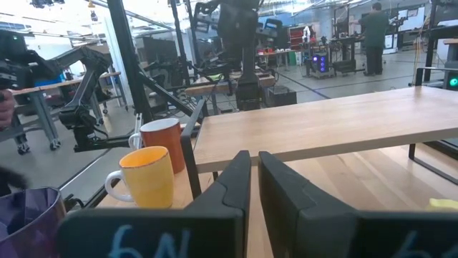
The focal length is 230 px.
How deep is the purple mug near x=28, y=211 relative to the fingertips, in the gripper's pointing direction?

About 8.8 cm along the axis.

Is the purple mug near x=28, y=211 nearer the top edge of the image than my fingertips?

No.

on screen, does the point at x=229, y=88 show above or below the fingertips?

In the image, the point at x=229, y=88 is above the fingertips.

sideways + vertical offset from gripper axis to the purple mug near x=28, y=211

It's 20.9 cm to the left and 10.1 cm down.

